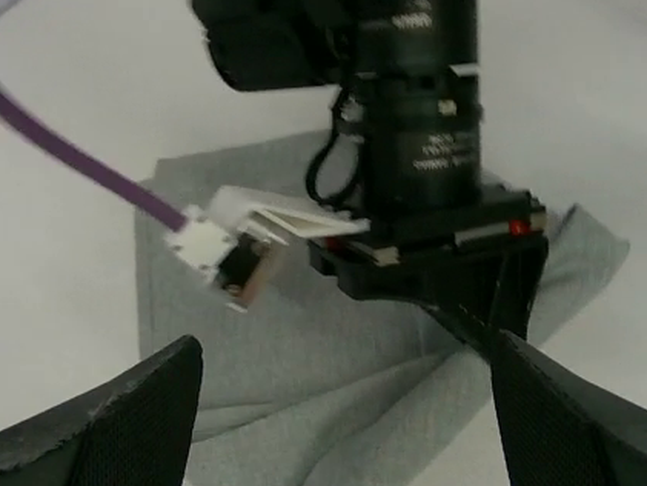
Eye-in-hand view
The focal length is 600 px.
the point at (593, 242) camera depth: 35.4 cm
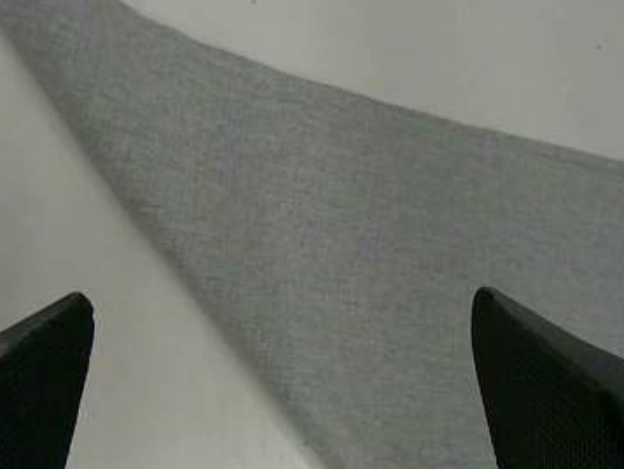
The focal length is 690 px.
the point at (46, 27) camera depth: 30.3 cm
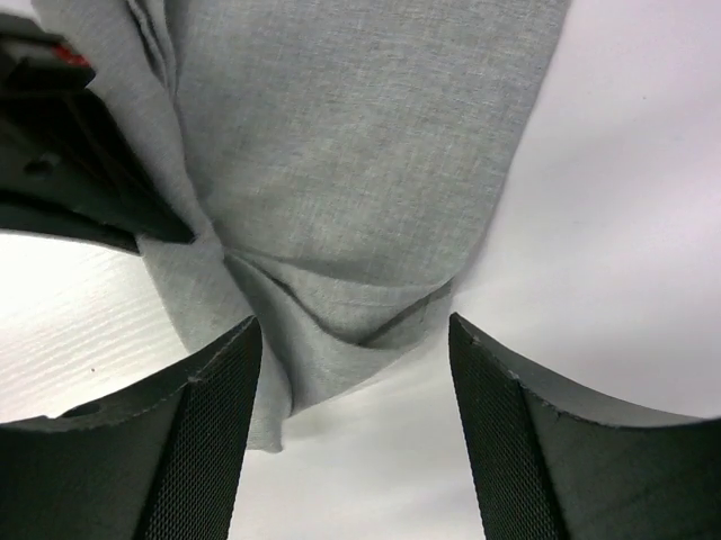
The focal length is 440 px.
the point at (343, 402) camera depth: 23.5 cm
